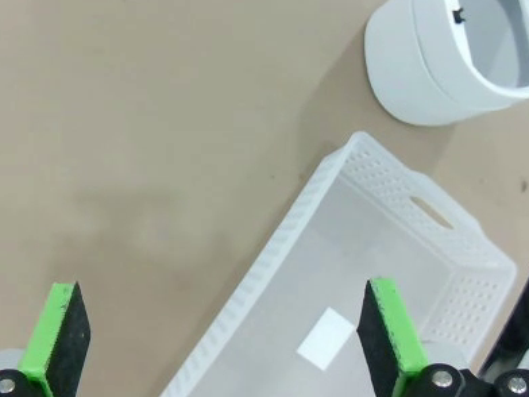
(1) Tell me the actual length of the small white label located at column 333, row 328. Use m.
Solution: Approximately 0.050 m.
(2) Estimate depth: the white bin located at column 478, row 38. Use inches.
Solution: Its depth is about 17.3 in.
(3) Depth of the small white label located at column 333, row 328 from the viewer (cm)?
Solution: Close to 42.8 cm.
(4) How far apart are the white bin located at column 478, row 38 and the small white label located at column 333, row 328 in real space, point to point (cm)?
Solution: approx 31.4 cm
